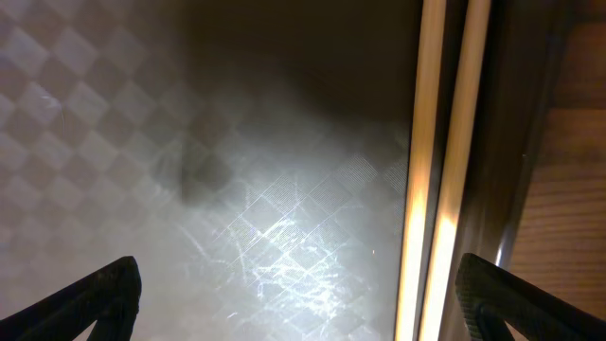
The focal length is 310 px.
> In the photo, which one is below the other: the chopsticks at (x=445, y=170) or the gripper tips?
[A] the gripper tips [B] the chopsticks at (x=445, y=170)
A
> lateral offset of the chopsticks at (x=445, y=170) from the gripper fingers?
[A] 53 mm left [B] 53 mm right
B
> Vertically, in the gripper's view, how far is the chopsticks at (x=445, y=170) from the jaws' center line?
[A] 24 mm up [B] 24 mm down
A
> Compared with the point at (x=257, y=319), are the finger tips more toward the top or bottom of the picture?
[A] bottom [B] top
B
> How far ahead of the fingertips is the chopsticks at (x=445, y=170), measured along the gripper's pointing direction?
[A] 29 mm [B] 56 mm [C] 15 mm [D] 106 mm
A
